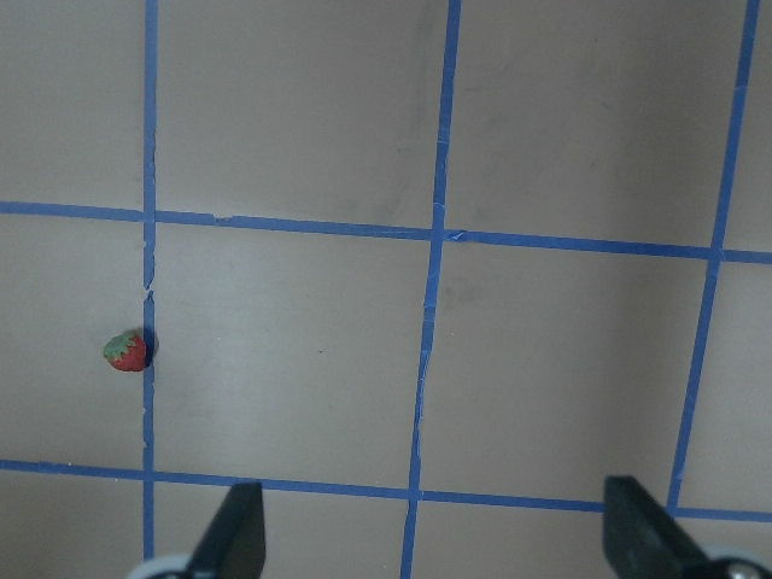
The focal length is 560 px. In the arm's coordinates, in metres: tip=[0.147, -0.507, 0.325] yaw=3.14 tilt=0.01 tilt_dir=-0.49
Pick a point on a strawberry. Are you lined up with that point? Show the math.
Strawberry: at (124, 350)
Going straight down, the gripper lands at: (408, 319)
Offset right in the image: about -0.236 m
Offset up in the image: about -0.016 m
Image right, in the arm's axes = (cos(yaw), sin(yaw)) = (cos(3.14), sin(3.14)) = (-1.000, 0.002)
Image up, in the arm's axes = (-sin(yaw), cos(yaw)) = (-0.002, -1.000)
Move = offset right * image right + offset up * image up = -0.236 * (-1.000, 0.002) + (-0.016) * (-0.002, -1.000) = (0.236, 0.016) m
New position = tip + move = (0.147, -0.507) + (0.236, 0.016) = (0.383, -0.491) m
Length of the move = sqrt(0.236^2 + 0.016^2) = 0.237 m
Lined up (within 0.02 m)? 0.237 >= 0.02, so no
